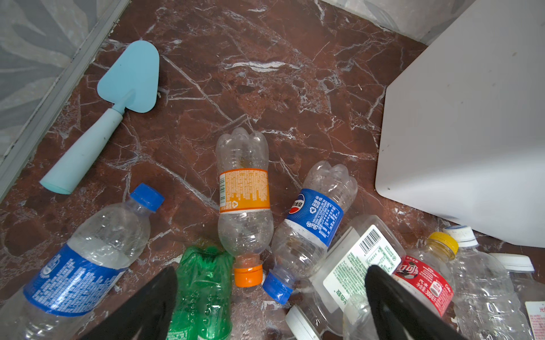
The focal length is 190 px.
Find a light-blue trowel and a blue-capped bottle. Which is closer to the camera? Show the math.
Light-blue trowel: at (127, 85), depth ≈ 25.1 cm
Blue-capped bottle: at (305, 233), depth ≈ 20.4 cm
Compare the depths: 20.4 < 25.1
Answer: blue-capped bottle
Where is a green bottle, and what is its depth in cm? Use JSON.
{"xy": [201, 316], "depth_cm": 17.7}
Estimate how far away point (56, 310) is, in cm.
15.4
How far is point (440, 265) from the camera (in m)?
0.222
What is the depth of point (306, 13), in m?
0.357
